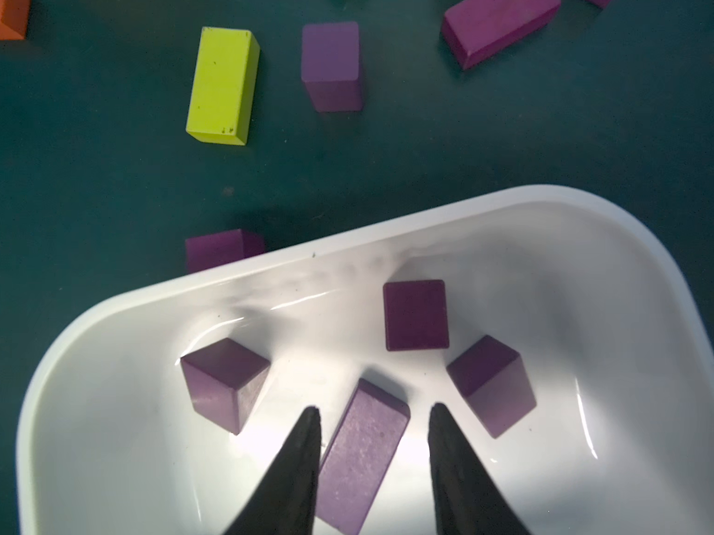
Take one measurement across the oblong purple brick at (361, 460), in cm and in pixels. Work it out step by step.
Real size ≈ 3.0 cm
Edges: (329, 446), (386, 471)
Size in the image = √((386 − 329)² + (471 − 446)²) = 62 px
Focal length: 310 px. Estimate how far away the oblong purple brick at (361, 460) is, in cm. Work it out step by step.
Distance from the camera = focal length × real size / size in the image = 310 × 3.0 / 62 = 15.0 cm
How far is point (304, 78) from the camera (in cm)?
16.5
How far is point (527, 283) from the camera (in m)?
0.173
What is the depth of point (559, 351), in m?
0.168
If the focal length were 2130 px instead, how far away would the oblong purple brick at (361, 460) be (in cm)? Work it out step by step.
Distance from the camera = focal length × real size / size in the image = 2130 × 3.0 / 62 = 103.1 cm
